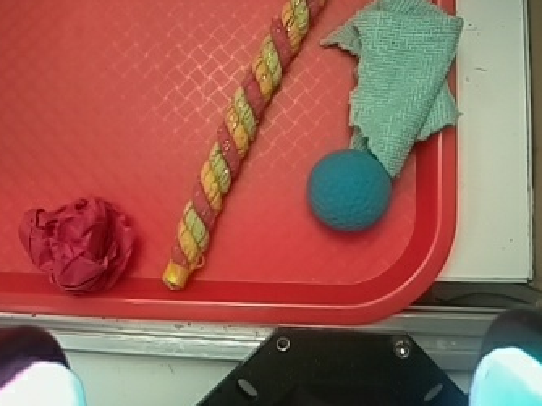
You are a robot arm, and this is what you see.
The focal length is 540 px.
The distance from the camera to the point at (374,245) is 287 mm.
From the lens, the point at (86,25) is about 290 mm away.
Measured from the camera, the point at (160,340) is 290 mm away.
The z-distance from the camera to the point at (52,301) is 281 mm.
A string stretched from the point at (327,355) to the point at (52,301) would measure 146 mm.
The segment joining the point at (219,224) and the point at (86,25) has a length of 134 mm.
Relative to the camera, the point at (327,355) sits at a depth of 275 mm.
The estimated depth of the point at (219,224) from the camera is 286 mm.
